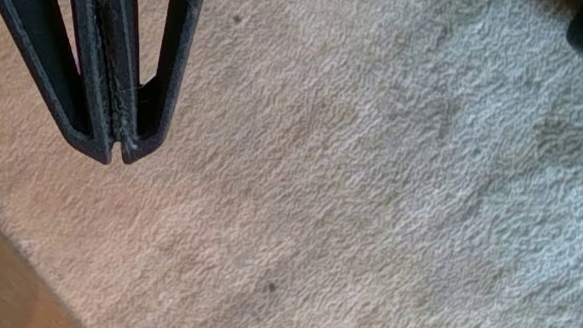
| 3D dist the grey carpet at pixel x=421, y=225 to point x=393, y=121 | 4.5 in |
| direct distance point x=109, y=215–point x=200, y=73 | 7.0 in |
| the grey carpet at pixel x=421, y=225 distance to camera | 29.3 in |
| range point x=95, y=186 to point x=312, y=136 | 9.1 in |
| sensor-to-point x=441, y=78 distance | 28.0 in |
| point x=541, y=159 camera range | 29.3 in |
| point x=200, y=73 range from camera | 26.7 in |
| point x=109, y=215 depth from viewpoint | 27.6 in |
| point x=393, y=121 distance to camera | 28.1 in |
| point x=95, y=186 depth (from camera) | 27.2 in |
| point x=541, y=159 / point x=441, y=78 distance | 5.3 in |
